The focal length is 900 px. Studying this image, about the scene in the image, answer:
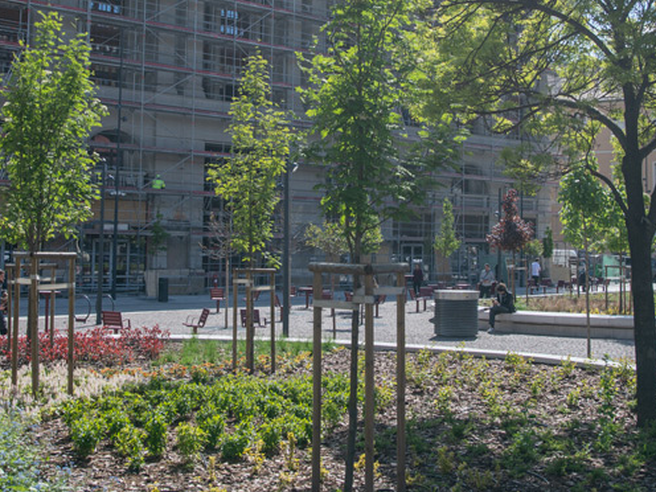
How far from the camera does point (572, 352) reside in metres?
17.2

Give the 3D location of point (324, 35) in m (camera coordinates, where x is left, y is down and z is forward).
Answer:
(0.03, -1.97, 8.23)

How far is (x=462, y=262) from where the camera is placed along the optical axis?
48.1 meters

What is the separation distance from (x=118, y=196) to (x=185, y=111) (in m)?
5.33

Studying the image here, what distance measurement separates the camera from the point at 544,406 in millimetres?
10931

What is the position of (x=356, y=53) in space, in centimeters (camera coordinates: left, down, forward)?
(-25, -172, 788)

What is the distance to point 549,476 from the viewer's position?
26.0ft

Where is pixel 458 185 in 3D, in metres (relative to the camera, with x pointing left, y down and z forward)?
(-6.80, -3.22, 47.13)

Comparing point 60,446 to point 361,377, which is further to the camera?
point 361,377

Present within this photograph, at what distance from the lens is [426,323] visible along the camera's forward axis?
25.9 meters

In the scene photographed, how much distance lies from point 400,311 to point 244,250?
12.0 metres

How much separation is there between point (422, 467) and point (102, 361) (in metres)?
7.40

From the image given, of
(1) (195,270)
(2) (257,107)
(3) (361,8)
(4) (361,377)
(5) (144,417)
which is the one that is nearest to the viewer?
(3) (361,8)

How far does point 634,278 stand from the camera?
9.93 metres

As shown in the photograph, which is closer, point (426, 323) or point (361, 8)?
point (361, 8)

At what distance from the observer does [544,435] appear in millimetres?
9337

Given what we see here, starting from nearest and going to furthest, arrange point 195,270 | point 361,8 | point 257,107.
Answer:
1. point 361,8
2. point 257,107
3. point 195,270

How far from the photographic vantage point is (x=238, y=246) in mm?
18563

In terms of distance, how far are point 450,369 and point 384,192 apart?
5887 mm

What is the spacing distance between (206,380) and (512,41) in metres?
5.95

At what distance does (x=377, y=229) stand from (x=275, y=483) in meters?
2.41

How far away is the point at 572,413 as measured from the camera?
10.5 metres

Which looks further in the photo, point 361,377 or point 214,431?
point 361,377
